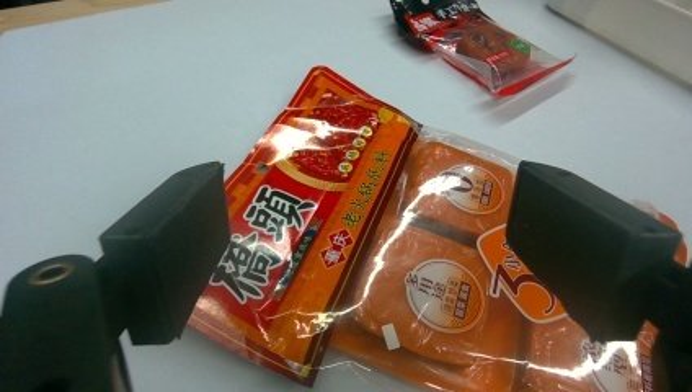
Q: How far into the scene is the spot at (x=279, y=80), counting from the camera?
A: 10.8 inches
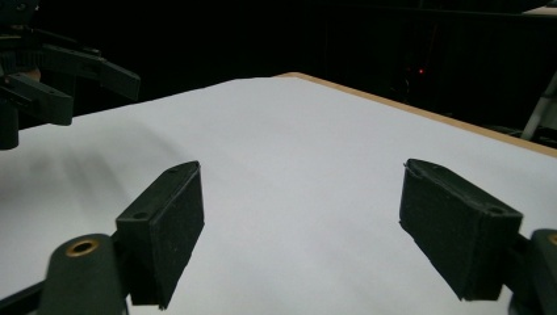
Q: How far into the scene is the spot at (x=486, y=57), counting from the camera?
A: 66.8 inches
